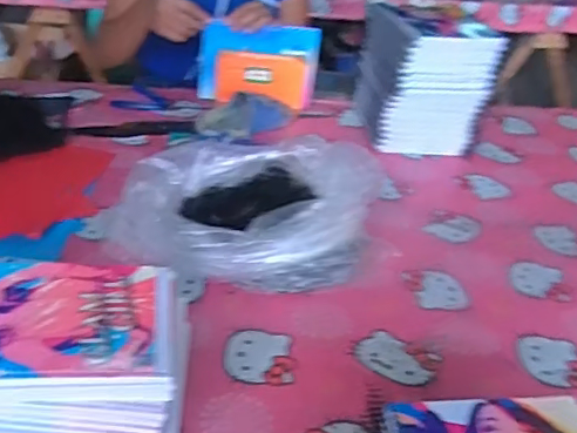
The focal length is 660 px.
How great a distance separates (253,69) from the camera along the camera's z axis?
1.23 meters

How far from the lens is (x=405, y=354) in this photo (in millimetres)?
721

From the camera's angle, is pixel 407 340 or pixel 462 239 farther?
pixel 462 239

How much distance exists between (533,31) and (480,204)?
171.2 centimetres

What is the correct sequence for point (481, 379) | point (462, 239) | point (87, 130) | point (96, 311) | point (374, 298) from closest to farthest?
point (96, 311) → point (481, 379) → point (374, 298) → point (462, 239) → point (87, 130)

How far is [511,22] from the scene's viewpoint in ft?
8.05

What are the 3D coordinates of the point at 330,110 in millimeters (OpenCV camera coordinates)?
(81, -209, 1323)

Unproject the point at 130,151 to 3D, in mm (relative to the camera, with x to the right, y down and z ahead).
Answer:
(-254, -104, 1050)

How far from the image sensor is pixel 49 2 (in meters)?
2.18

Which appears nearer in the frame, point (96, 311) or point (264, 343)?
point (96, 311)

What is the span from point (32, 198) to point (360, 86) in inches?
25.76

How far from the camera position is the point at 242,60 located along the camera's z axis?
122.1cm

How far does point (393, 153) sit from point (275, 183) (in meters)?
0.40

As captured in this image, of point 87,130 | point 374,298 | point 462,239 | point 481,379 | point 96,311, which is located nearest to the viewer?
point 96,311

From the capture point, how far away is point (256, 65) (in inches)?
47.93

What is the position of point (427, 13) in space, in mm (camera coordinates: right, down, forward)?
(253, -372, 1242)

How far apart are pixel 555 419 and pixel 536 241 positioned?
48.9 cm

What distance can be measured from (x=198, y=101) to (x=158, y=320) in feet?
2.56

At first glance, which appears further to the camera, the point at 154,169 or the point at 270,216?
the point at 154,169

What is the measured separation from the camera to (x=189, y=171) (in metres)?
0.89

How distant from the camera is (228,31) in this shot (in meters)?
1.19

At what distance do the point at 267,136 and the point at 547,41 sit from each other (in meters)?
1.77

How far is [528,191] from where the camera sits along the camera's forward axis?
109.9cm
